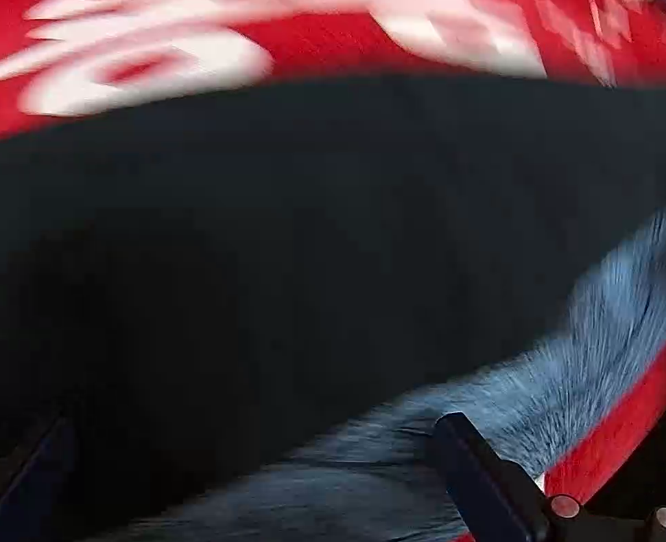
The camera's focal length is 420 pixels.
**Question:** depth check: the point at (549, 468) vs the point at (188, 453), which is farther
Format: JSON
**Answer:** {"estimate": "point at (549, 468)"}

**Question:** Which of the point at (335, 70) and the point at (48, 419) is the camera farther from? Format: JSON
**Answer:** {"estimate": "point at (335, 70)"}

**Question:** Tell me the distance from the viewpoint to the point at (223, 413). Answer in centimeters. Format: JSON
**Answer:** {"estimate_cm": 11.0}

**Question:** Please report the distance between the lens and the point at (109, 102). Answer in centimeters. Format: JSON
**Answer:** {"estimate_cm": 16.5}

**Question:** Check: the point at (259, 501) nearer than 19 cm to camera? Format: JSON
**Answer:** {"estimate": true}

